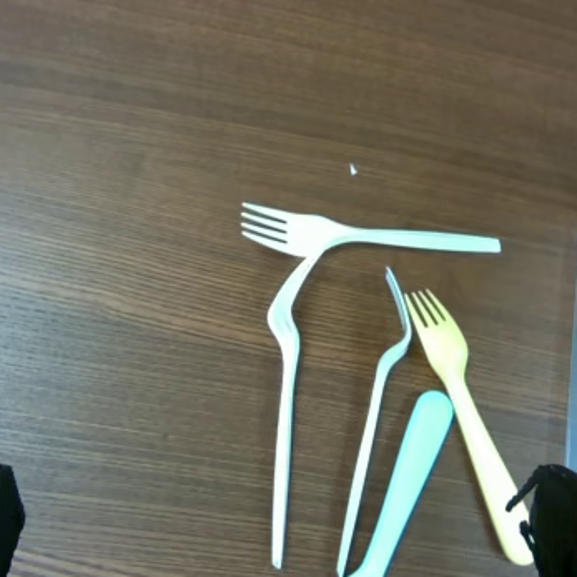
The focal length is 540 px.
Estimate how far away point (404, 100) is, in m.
0.363
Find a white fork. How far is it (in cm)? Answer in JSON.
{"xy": [301, 235], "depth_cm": 32.4}
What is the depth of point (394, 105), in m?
0.361
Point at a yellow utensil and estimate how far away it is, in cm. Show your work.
Pixel: (441, 338)
Endpoints: (424, 293), (529, 562)
Size in the image = √((529 − 424)² + (562 − 293)²) = 289 px
True size ≈ 15.9 cm
Distance from the camera = focal length × true size / size in the image = 540 × 15.9 / 289 = 29.7 cm
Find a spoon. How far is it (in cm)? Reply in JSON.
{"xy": [434, 414], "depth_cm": 30.5}
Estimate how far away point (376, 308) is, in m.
0.320
